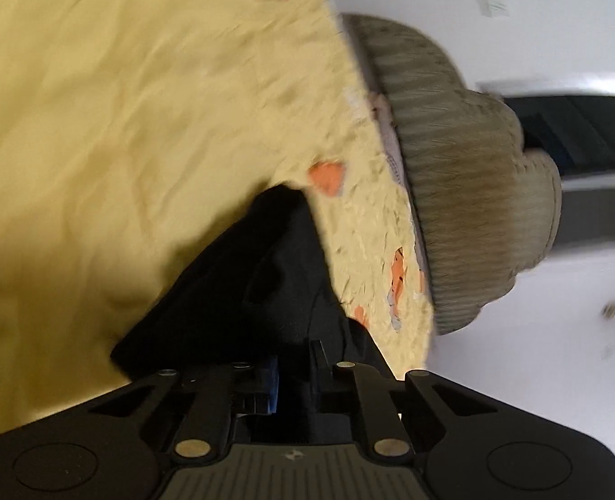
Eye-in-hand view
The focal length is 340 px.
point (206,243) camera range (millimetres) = 165
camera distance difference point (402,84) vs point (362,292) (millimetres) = 733
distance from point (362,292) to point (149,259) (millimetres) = 330
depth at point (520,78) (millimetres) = 1057
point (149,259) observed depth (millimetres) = 132
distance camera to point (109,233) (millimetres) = 114
